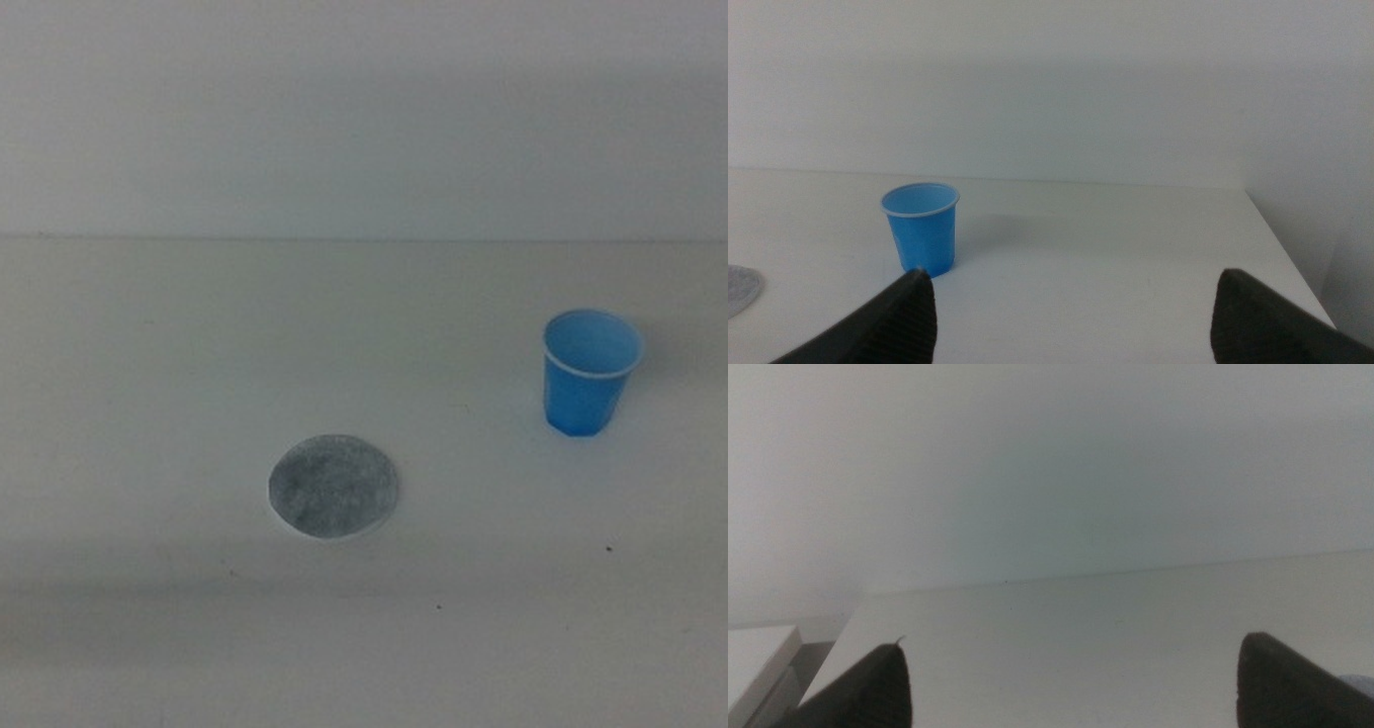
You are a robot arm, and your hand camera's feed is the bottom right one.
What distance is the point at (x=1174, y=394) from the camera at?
The camera sees the point at (x=1174, y=394) at a depth of 58.8 cm.

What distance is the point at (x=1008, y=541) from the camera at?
The camera sees the point at (x=1008, y=541) at a depth of 65.0 cm.

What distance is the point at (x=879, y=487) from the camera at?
The camera sees the point at (x=879, y=487) at a depth of 61.7 cm.

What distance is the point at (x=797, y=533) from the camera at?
The camera sees the point at (x=797, y=533) at a depth of 63.5 cm.

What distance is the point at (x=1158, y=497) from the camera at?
The camera sees the point at (x=1158, y=497) at a depth of 63.6 cm.

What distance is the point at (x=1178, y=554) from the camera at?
The camera sees the point at (x=1178, y=554) at a depth of 66.6 cm.

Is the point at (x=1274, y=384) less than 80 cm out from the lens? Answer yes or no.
Yes

